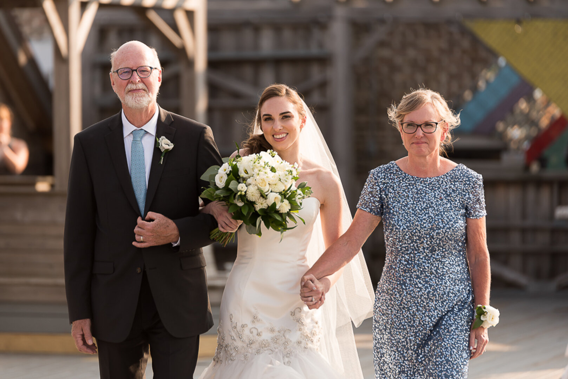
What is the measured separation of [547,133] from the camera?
1816 cm

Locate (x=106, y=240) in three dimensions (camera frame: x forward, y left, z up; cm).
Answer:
(550, 76, -22)

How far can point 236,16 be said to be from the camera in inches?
711

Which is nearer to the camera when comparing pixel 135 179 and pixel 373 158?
pixel 135 179

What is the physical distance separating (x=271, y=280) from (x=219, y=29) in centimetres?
1243

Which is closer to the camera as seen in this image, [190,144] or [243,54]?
[190,144]

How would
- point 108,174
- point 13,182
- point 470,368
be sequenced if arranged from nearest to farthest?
point 108,174 < point 470,368 < point 13,182

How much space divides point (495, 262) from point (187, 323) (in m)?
13.0

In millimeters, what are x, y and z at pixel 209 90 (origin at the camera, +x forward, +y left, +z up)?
(18297, 1060, 1401)

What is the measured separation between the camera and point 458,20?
17547 mm

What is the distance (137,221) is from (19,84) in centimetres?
1540

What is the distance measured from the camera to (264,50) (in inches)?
715

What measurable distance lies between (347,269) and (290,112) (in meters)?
1.25

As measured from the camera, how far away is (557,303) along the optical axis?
16594mm

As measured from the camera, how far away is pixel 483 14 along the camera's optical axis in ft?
55.9

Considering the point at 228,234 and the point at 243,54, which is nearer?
the point at 228,234

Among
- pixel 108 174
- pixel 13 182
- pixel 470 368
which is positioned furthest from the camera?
pixel 13 182

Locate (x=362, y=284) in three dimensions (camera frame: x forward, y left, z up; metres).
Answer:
(7.15, -0.44, -0.53)

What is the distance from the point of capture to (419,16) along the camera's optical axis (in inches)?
693

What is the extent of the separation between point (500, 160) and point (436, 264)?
13.1 meters

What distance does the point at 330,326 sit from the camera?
6840mm

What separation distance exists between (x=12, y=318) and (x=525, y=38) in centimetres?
856

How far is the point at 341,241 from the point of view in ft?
20.0
